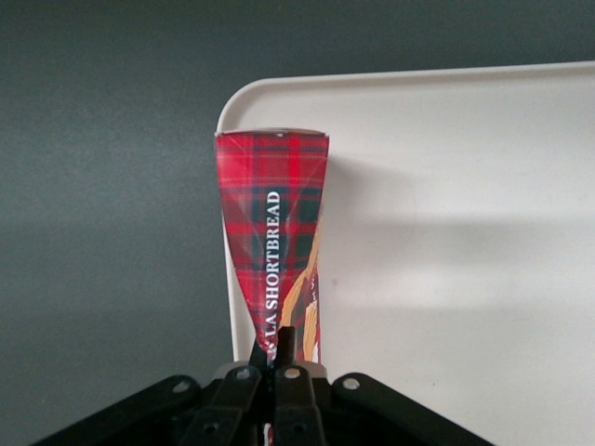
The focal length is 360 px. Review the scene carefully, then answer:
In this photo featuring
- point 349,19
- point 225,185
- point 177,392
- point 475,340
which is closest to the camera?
point 177,392

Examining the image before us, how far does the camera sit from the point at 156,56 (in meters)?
0.23

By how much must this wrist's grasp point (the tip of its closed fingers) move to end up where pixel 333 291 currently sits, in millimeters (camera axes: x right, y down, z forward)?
(34, -10, 79)

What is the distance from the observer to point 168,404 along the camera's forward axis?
10.1cm

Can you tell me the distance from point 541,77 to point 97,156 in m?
0.29

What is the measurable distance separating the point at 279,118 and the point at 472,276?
0.17m

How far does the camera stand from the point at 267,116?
230 millimetres

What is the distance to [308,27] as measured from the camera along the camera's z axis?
0.23 m

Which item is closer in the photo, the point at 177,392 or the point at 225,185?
the point at 177,392

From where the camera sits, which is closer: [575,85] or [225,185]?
[225,185]

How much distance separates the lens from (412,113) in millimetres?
229

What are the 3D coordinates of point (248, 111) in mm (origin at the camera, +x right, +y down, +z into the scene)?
(-33, -74, 229)

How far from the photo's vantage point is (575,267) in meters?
0.24

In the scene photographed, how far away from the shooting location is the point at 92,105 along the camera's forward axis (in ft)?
0.76

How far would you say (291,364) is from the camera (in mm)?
124

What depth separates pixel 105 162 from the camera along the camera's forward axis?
236 mm

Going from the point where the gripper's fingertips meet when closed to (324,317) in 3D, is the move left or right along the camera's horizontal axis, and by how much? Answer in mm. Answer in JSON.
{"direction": "right", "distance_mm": 29}

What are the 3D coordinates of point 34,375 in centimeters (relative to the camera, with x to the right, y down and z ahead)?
(-18.7, 10.4, 25.3)

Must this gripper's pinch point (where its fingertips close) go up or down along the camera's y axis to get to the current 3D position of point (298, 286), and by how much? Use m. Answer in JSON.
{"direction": "up", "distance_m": 0.031}

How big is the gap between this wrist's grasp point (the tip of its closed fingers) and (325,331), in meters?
0.09

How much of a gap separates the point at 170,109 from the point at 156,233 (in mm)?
82

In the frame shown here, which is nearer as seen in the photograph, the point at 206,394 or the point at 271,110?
the point at 206,394

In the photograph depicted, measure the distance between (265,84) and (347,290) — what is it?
0.469 feet

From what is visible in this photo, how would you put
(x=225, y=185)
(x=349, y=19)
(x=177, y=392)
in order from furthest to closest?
(x=349, y=19)
(x=225, y=185)
(x=177, y=392)

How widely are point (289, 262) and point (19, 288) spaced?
0.735 feet

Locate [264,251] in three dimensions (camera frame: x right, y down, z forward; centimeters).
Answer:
(-1.3, 0.8, 12.7)

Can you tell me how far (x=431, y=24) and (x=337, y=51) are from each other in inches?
2.43
